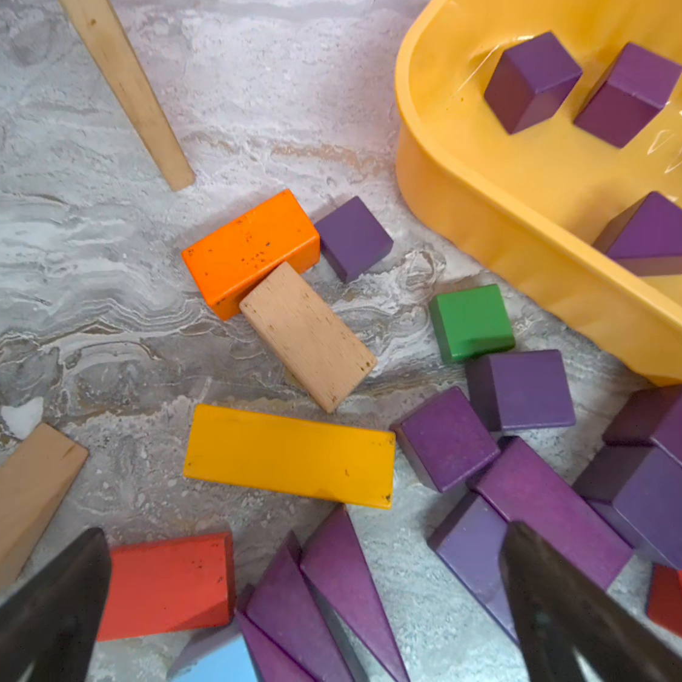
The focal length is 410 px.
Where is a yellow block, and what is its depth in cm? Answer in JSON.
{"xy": [260, 450], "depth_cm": 17.8}
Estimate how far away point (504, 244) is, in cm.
17.1
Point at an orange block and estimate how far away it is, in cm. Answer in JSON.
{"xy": [235, 256], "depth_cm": 18.6}
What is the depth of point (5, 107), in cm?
25.1
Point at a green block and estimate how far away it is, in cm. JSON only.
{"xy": [470, 317], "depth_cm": 18.9}
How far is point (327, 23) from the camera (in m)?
0.26
